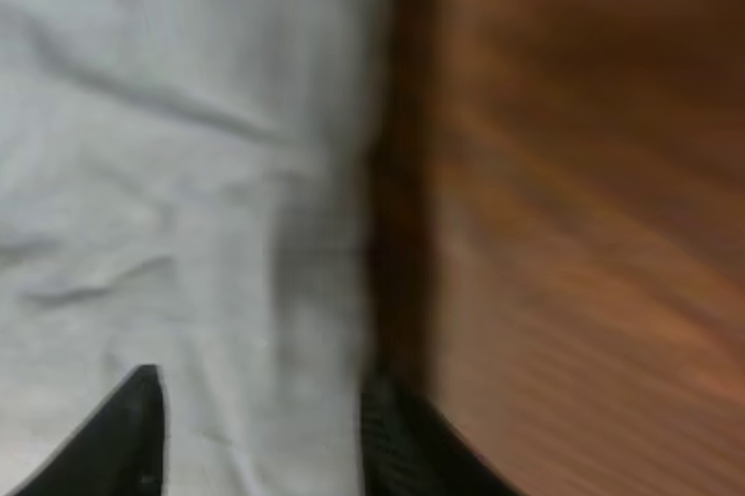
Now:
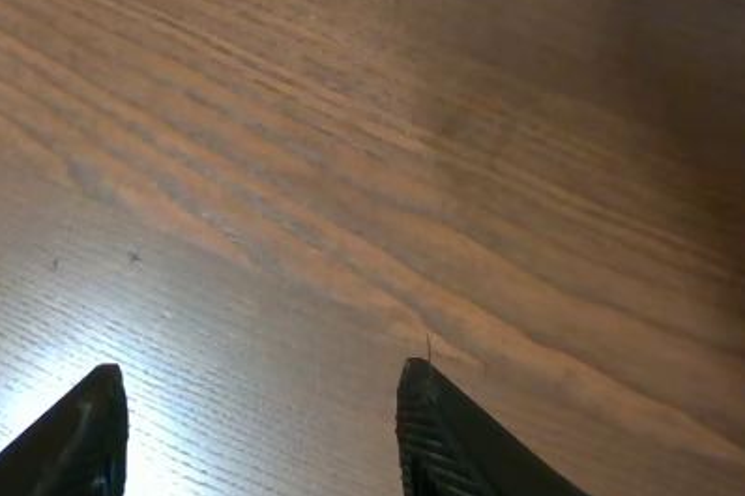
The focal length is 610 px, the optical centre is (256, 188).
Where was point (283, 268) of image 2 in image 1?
[512, 261]
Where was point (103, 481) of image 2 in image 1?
on the gripper
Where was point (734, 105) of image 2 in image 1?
out of view
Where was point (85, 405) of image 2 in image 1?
on the gripper
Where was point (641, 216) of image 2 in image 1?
out of view
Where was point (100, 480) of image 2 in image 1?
on the gripper
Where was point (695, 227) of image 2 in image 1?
out of view
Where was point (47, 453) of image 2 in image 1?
on the gripper
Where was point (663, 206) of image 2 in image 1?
out of view
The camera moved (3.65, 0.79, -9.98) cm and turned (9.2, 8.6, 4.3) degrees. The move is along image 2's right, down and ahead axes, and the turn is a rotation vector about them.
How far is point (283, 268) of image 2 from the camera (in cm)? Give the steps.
In image 1: (512, 261)
Lens distortion: small
Without the rotation = (512, 261) rotated by (-9.2, -8.6, -4.3) degrees = (424, 341)
Parallax in x = 424 - 283 = 141 px
Pixels from centre = 424 - 256 = 168 px
Depth = (focal length × move right - pixels from centre × move ahead) / parallax = (610 × 3.65 - 168 × (-9.98)) / 141 = (2226.5 - (-1676.64)) / 141 = 3903.14 / 141 = 27.7 cm
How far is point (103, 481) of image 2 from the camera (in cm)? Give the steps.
In image 1: it moves with the camera, so can't triangulate
Depth ≈ 8.3 cm
